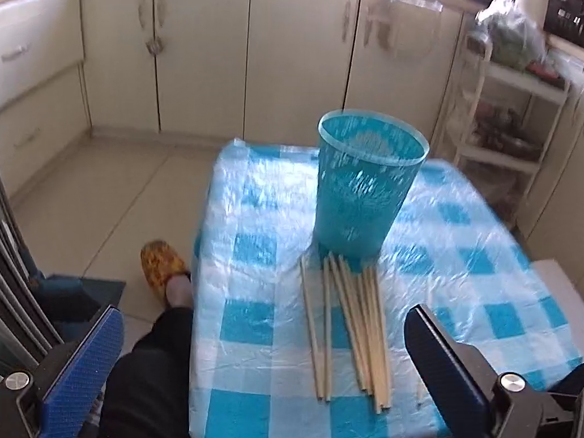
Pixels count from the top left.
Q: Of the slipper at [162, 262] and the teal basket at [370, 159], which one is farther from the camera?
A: slipper
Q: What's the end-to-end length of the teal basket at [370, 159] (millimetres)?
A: 197
